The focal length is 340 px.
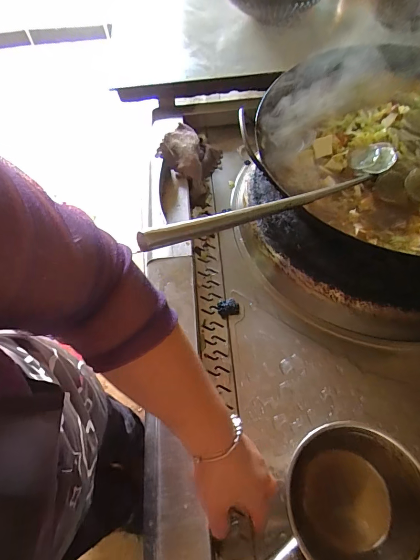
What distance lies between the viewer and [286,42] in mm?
916

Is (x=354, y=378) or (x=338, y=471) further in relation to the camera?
(x=354, y=378)

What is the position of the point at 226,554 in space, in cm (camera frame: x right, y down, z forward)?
(2.1, 33.7, 41.4)

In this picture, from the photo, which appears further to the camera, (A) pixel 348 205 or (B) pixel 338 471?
(A) pixel 348 205

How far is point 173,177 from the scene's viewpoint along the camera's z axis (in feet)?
2.167

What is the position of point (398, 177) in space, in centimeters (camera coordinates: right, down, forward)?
(28.6, -15.5, 51.1)

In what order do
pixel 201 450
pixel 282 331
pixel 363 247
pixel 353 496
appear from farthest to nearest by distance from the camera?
1. pixel 282 331
2. pixel 363 247
3. pixel 353 496
4. pixel 201 450

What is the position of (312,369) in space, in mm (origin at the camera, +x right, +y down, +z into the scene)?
(156, 136, 512)

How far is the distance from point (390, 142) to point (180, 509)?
60.5 centimetres

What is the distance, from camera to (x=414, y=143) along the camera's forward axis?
0.530 m

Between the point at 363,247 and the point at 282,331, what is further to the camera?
the point at 282,331

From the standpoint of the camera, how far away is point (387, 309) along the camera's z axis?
1.616ft

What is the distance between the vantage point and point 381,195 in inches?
20.20

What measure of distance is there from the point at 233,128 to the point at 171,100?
0.553 ft

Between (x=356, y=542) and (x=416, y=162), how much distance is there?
20.78 inches

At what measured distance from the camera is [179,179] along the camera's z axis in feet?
2.158

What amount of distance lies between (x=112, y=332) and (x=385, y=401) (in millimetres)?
404

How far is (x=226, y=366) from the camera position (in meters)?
0.522

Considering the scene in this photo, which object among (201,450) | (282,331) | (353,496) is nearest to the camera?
(201,450)

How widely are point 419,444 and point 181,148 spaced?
62.2cm

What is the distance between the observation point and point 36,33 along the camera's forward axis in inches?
68.90

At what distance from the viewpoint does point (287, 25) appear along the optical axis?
86.0 centimetres

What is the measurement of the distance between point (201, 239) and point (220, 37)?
574 mm
